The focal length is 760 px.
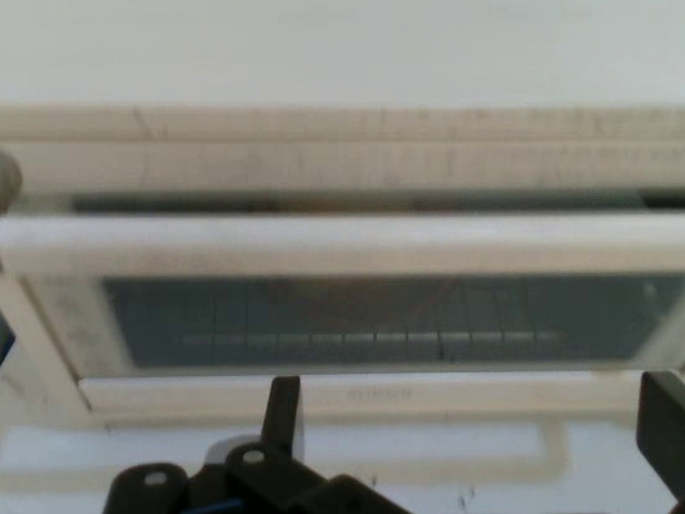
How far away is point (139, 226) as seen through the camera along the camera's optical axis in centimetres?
28.6

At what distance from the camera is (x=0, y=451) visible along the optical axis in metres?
0.54

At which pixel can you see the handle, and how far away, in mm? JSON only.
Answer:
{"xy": [353, 242], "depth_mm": 292}

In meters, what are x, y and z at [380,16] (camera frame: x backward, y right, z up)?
(-0.336, 0.016, 0.106)

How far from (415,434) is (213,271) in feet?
1.02

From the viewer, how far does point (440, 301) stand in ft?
1.44

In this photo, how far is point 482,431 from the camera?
562mm

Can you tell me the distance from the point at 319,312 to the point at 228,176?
137mm

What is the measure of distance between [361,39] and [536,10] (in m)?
0.08

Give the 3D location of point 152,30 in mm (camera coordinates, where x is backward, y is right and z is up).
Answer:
(-324, -81, 96)

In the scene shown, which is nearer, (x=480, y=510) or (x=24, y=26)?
(x=24, y=26)

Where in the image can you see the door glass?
[405,322]

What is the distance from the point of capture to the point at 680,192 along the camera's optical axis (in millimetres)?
348

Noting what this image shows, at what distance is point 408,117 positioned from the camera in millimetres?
309

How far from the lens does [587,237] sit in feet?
0.99

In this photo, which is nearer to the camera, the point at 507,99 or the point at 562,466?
the point at 507,99

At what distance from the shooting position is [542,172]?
335 millimetres

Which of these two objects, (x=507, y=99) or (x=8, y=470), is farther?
(x=8, y=470)

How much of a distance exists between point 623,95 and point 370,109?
0.338 ft
